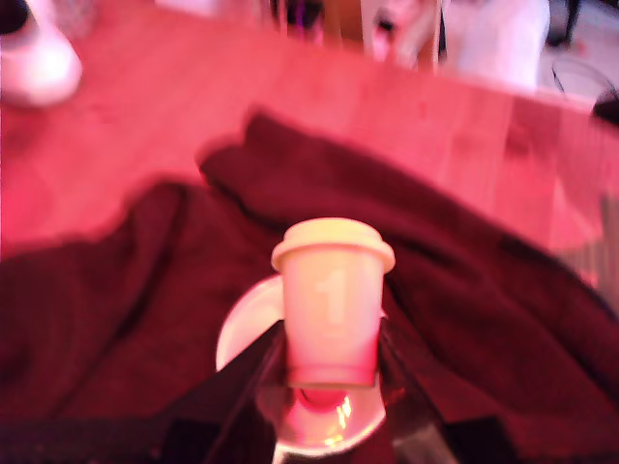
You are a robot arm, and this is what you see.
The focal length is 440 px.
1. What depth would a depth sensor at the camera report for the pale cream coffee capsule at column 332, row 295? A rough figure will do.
5 inches
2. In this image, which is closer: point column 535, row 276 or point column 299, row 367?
Point column 299, row 367
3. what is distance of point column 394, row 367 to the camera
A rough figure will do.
4 inches
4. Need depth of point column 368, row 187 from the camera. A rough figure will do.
13 inches
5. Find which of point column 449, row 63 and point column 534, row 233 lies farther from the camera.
Point column 449, row 63
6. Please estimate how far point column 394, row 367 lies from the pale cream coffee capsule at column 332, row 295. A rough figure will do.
1 inch
